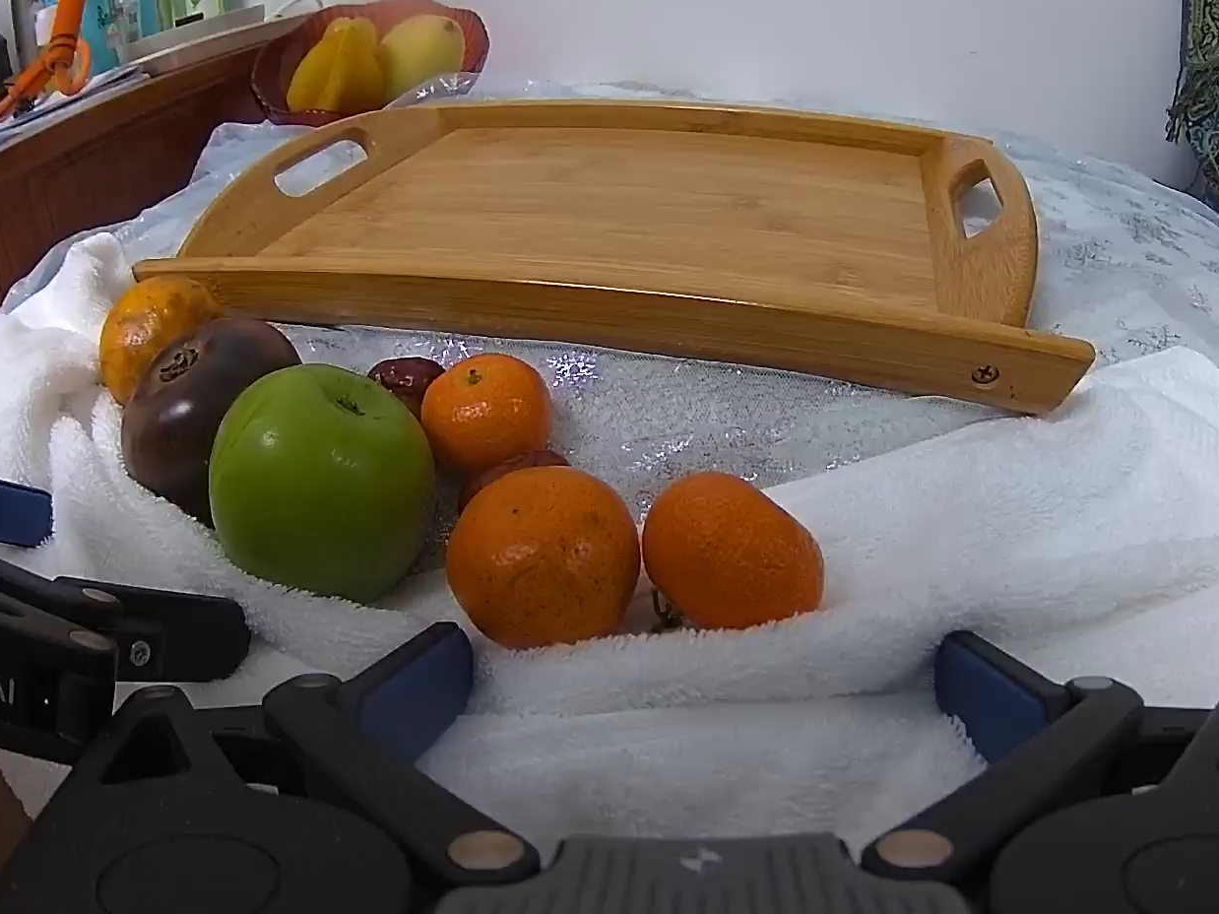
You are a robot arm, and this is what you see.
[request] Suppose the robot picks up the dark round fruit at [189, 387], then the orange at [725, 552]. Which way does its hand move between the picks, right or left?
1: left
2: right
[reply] 2
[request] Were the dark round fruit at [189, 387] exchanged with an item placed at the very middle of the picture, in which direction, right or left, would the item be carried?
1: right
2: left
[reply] 2
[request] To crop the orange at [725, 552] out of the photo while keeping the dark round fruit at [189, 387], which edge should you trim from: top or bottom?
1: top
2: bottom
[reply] 2
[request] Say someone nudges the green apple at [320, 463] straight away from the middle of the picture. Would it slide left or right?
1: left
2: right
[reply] 1
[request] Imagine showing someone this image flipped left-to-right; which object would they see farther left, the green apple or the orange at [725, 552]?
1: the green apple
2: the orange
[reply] 2
